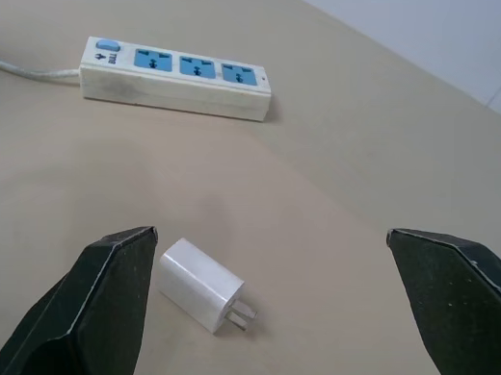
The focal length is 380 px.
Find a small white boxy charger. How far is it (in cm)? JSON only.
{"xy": [197, 284], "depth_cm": 20.8}
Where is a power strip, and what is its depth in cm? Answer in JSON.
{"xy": [119, 72], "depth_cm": 32.7}
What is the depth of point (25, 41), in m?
0.37
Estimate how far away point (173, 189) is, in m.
0.29
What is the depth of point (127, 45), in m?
0.35
